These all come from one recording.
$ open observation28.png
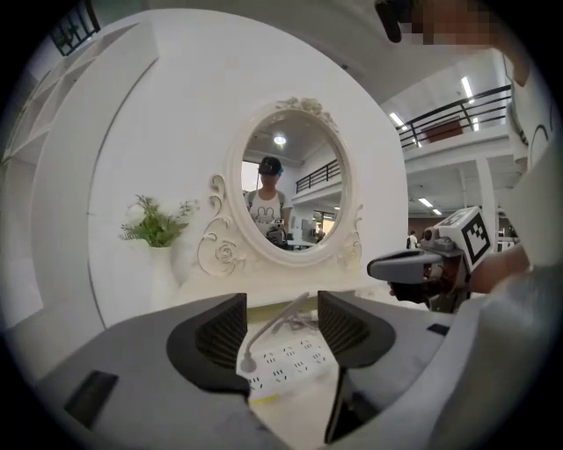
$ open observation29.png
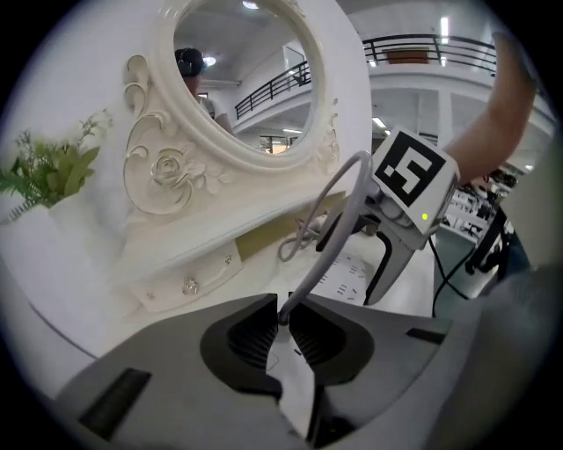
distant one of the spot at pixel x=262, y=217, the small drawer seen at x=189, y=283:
spot at pixel x=262, y=217
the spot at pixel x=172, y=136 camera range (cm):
16.2
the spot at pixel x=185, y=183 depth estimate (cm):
20.4
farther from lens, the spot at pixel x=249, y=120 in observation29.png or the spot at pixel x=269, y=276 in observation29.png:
spot at pixel x=249, y=120 in observation29.png
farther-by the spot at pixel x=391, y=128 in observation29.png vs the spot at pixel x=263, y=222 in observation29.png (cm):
325.8
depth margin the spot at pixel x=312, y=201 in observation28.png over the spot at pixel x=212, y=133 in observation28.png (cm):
16.4
